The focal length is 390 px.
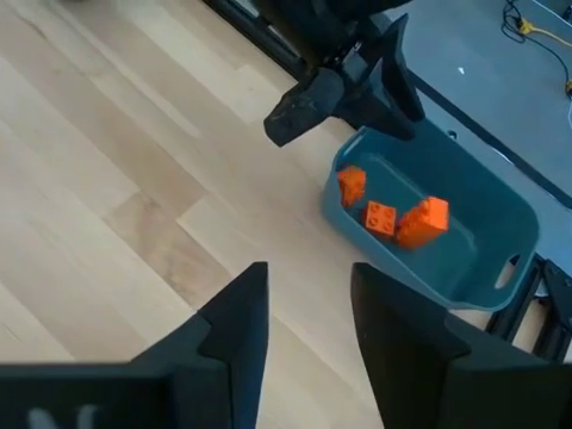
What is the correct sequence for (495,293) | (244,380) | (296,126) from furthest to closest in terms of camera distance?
(495,293) > (296,126) > (244,380)

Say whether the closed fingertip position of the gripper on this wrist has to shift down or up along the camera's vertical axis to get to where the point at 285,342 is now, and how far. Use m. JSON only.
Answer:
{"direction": "down", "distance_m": 0.101}

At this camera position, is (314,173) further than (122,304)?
Yes

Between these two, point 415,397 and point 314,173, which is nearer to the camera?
point 415,397

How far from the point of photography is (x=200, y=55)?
47.3 cm

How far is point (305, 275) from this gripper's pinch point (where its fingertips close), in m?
0.29

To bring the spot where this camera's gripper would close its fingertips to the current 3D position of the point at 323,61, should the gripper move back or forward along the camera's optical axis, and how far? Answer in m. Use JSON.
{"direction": "forward", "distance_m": 0.153}

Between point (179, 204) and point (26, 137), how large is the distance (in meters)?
0.16

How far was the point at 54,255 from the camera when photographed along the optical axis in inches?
13.38

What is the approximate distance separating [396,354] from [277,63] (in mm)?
475

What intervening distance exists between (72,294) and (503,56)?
235.6 cm

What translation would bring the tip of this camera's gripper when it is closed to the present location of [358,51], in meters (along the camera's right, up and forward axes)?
(0.043, 0.135, 0.167)

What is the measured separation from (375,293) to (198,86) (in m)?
0.42

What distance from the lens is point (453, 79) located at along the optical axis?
6.129 feet

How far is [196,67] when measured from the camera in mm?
464

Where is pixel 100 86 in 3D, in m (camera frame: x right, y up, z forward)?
(-0.204, 0.141, 0.421)

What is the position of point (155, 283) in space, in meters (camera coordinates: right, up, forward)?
(-0.120, -0.063, 0.353)

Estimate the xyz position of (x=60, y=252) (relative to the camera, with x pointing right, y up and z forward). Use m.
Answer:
(-0.203, -0.034, 0.342)

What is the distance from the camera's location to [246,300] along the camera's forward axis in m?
0.08

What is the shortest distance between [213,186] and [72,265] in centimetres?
15.3

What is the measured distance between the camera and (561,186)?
1.77 metres

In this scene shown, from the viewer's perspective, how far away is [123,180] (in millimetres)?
385

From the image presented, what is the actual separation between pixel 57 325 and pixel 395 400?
321 millimetres

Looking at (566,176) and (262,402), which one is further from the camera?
(566,176)

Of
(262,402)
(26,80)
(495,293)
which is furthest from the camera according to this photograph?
(26,80)

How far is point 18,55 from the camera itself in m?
0.41

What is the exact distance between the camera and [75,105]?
403 millimetres
